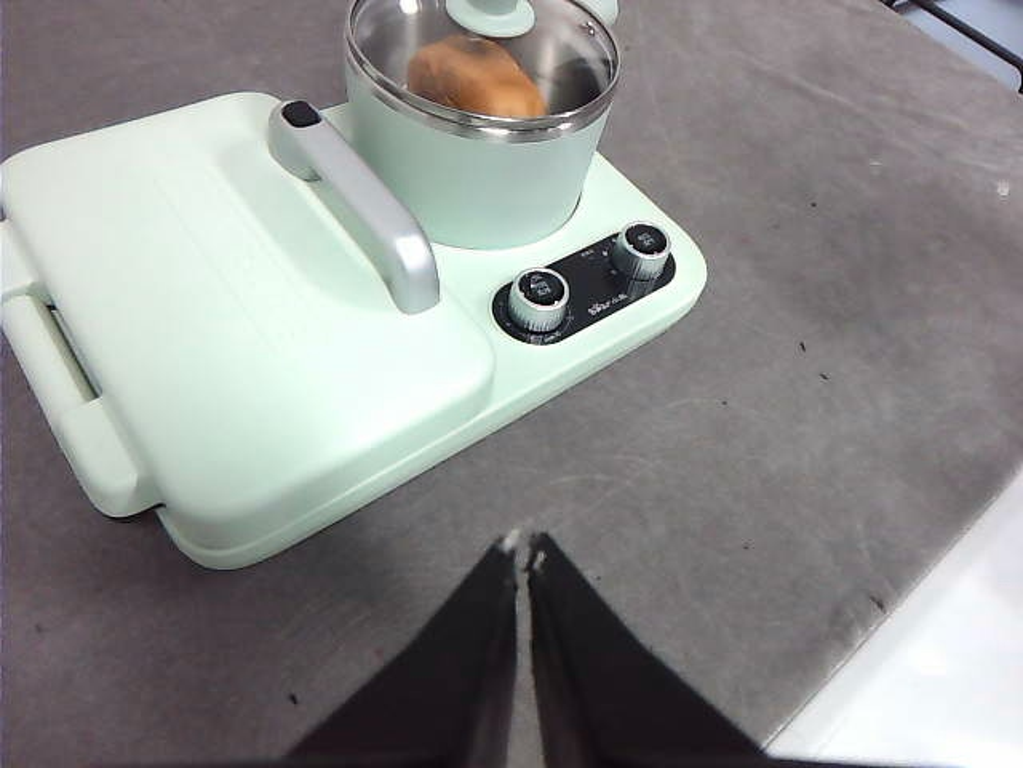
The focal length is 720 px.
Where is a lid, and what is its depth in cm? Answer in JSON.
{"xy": [523, 71], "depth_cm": 41.8}
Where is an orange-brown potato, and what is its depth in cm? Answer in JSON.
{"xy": [464, 72], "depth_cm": 40.8}
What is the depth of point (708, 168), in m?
0.623
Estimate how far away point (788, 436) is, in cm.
47.7
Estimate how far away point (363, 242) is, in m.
0.384
